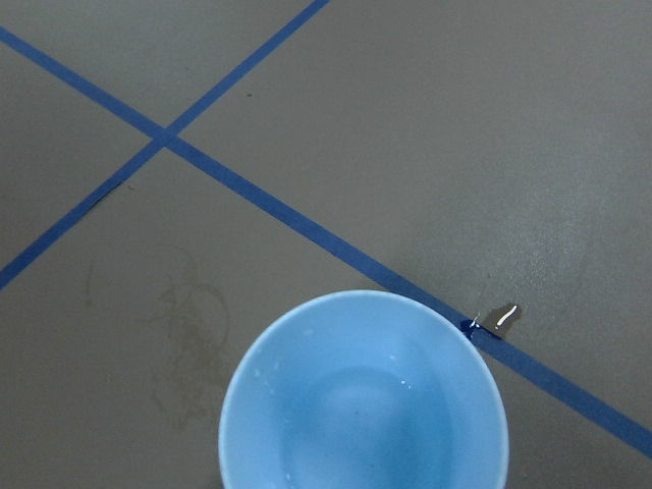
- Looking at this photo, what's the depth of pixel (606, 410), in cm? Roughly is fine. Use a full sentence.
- Pixel (606, 410) has a depth from the camera of 20 centimetres.
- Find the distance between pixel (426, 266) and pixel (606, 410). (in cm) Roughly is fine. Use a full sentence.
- distance from pixel (426, 266) to pixel (606, 410) is roughly 10 centimetres
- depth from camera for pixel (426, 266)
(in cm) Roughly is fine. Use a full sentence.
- Measured from the camera, pixel (426, 266) is 24 centimetres away.
